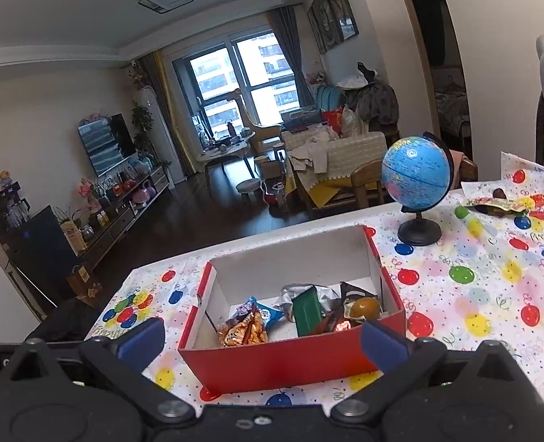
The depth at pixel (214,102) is 4.85m.
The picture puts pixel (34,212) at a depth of 2.22m.
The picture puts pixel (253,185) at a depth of 3.15m.
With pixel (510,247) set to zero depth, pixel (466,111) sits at 2.44m.
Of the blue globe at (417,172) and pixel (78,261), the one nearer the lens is the blue globe at (417,172).
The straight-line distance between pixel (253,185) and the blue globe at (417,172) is 2.71m.
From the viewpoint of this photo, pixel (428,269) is 0.49m away.
